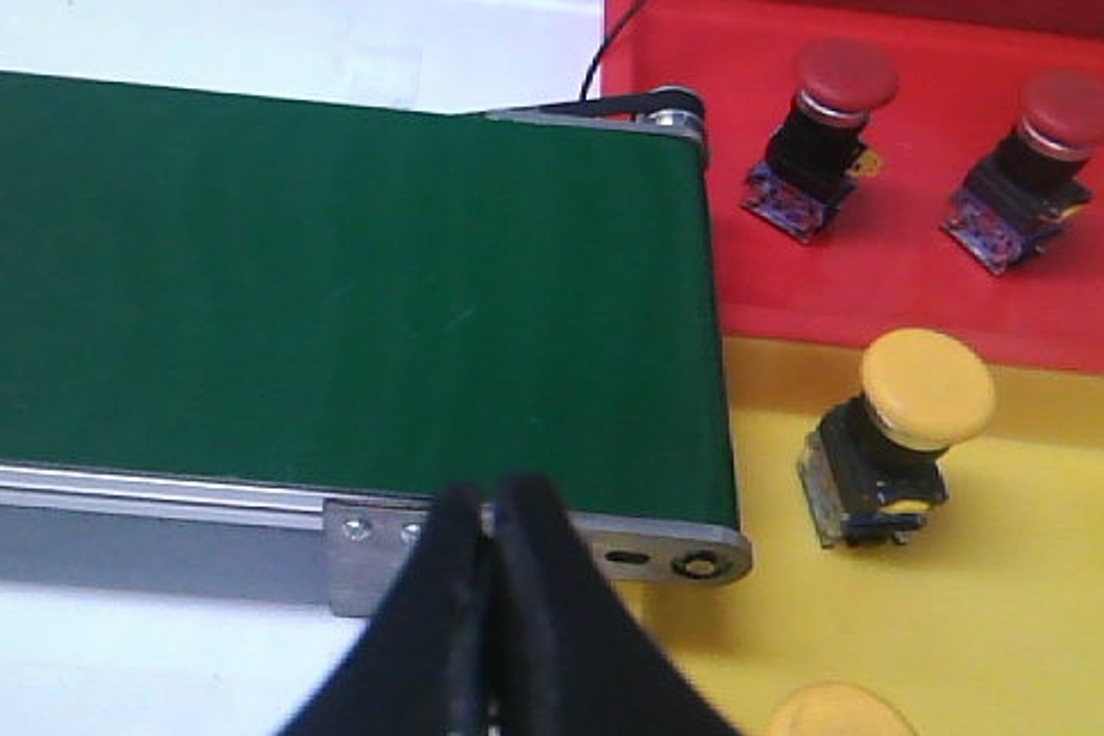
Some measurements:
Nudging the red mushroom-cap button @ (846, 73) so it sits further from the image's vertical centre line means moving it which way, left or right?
right
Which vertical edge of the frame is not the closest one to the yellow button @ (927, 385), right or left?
left
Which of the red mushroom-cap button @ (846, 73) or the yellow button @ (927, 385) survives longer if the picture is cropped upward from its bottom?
the red mushroom-cap button
